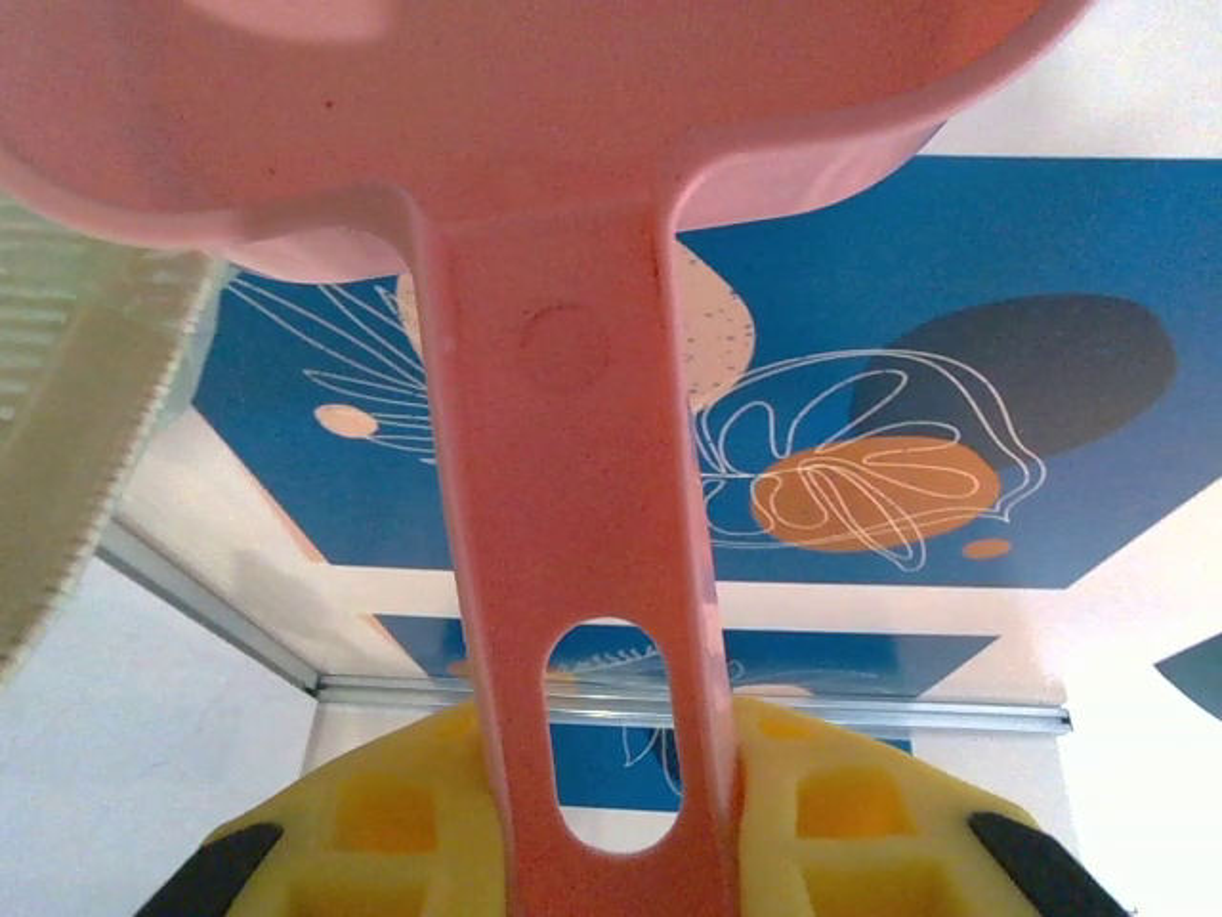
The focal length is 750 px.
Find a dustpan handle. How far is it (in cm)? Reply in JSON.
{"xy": [562, 425], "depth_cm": 7.5}
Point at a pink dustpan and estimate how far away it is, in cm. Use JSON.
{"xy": [516, 151], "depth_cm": 10.7}
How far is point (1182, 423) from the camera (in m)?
0.41
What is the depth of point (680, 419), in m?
0.07
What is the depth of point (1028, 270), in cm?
31.7
